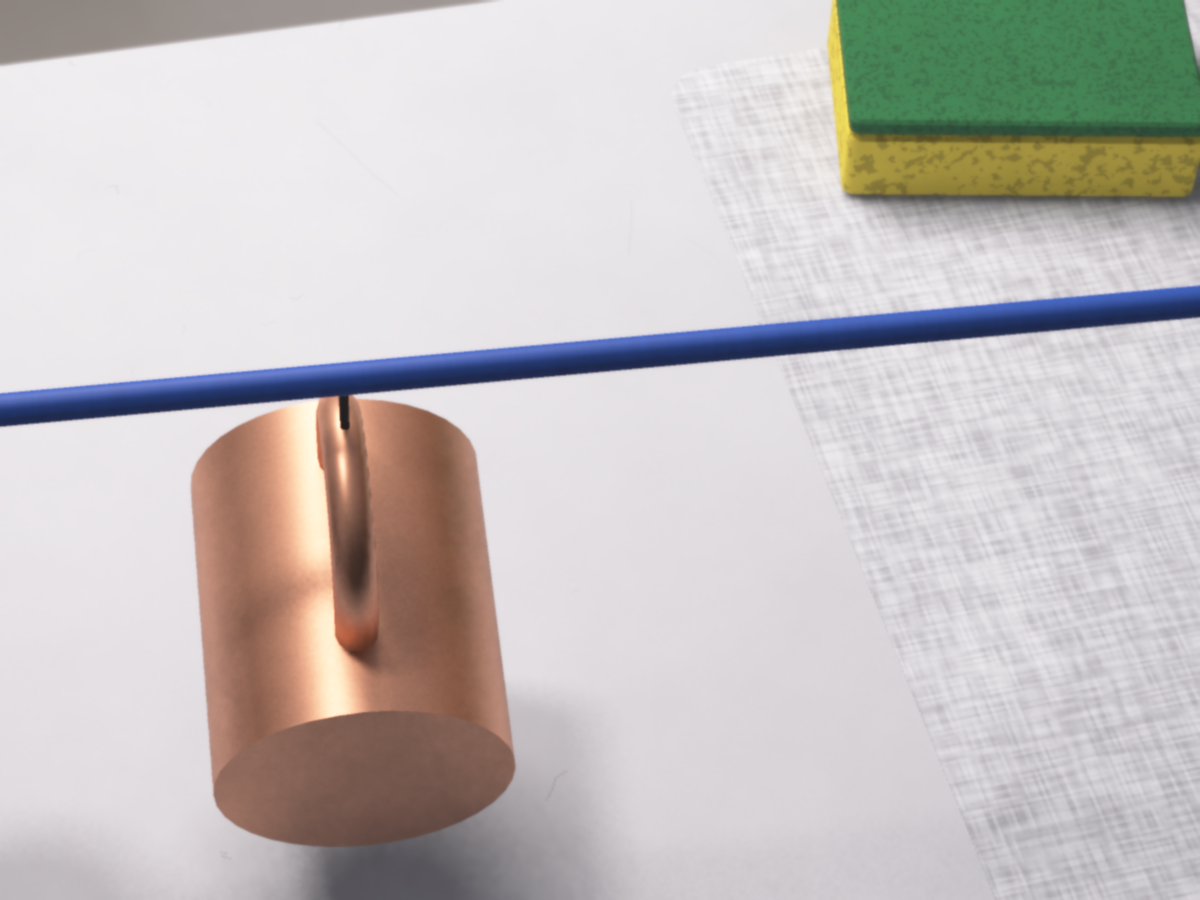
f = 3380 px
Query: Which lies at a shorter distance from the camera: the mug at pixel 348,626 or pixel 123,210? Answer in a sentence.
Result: The mug at pixel 348,626 is closest.
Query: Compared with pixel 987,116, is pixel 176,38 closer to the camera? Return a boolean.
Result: False
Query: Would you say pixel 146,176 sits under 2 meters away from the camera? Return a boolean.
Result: True
